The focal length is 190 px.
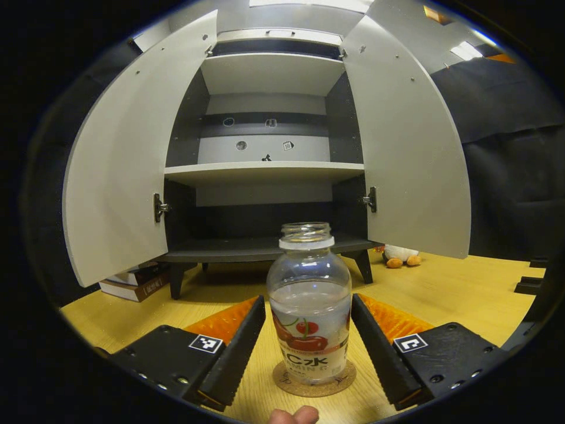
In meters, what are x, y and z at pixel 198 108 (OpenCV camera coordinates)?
(-0.301, -0.396, 0.504)

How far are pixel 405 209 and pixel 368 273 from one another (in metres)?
0.216

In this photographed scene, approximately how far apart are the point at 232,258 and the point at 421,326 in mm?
347

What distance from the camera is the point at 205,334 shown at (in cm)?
8.3

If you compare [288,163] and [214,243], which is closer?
[288,163]

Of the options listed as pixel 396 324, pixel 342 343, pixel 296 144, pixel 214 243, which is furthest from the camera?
pixel 296 144

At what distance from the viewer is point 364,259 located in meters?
0.398

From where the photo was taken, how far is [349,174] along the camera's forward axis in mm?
436

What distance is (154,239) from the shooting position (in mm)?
289

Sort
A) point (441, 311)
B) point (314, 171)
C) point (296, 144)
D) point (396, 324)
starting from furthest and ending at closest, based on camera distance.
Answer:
1. point (296, 144)
2. point (314, 171)
3. point (441, 311)
4. point (396, 324)

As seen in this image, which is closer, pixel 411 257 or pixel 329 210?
pixel 411 257

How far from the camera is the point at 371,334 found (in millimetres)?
81

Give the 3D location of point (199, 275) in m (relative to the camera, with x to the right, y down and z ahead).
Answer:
(-0.276, 0.228, 0.540)

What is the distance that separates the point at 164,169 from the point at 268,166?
0.729ft

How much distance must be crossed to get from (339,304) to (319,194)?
1.837 ft

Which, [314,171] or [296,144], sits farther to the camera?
[296,144]

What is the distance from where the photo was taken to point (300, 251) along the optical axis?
0.379 ft

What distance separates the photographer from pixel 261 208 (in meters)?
0.625

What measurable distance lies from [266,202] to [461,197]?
0.541 metres

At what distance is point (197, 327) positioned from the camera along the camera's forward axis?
8.9cm

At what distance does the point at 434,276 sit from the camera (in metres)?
0.349

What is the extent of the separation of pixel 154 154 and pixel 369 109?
1.548ft

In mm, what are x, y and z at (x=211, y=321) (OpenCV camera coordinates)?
(-51, 81, 100)
